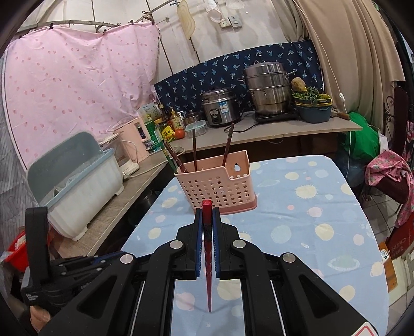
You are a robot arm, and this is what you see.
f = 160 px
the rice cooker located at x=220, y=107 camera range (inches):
39.6
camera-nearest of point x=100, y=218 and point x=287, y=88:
point x=100, y=218
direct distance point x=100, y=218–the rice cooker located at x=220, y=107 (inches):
36.9
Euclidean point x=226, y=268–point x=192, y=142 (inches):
38.2
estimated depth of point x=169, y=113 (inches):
56.2
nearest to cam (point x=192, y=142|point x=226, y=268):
point x=226, y=268
